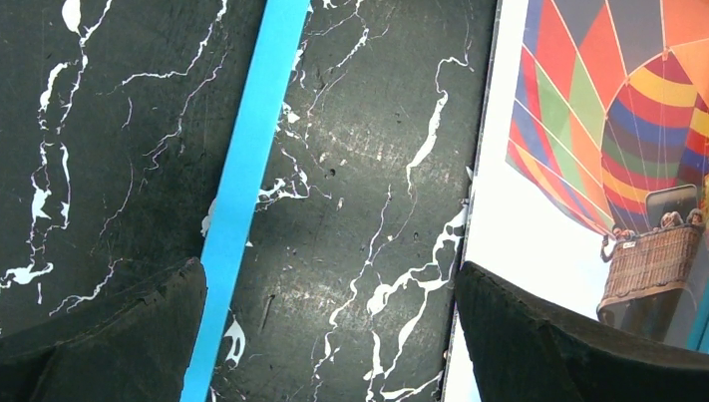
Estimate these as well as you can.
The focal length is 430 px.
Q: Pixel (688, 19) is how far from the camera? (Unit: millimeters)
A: 285mm
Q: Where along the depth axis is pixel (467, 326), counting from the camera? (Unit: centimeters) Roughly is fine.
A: 14cm
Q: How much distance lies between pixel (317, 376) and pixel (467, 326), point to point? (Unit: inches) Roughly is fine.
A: 6in
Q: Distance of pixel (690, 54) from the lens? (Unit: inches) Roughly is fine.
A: 11in
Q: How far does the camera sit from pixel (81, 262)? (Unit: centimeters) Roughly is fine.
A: 22cm
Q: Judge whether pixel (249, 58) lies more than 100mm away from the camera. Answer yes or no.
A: yes
